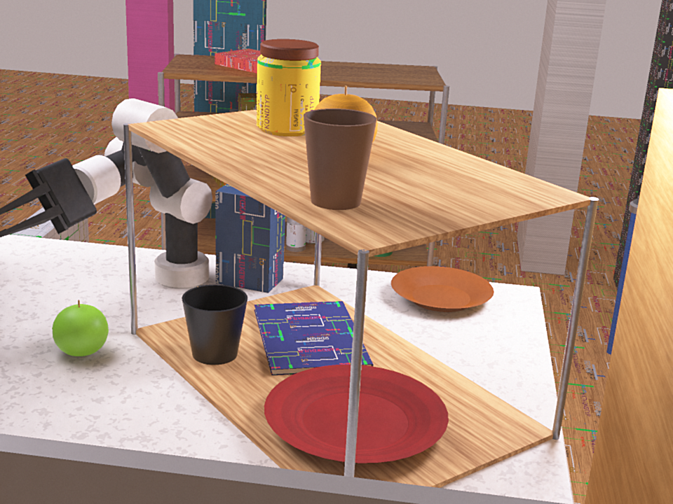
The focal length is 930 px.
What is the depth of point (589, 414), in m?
2.378
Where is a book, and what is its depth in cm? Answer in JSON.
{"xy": [306, 335], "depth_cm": 125.4}
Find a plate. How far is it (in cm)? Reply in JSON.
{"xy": [383, 414], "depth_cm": 108.7}
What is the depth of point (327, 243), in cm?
287.2
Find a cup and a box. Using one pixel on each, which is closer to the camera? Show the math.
Cup: at (338, 155), depth: about 86.8 cm
Box: at (247, 241), depth: about 139.3 cm
Depths: 86.8 < 139.3
Answer: cup
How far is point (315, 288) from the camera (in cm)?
142.1
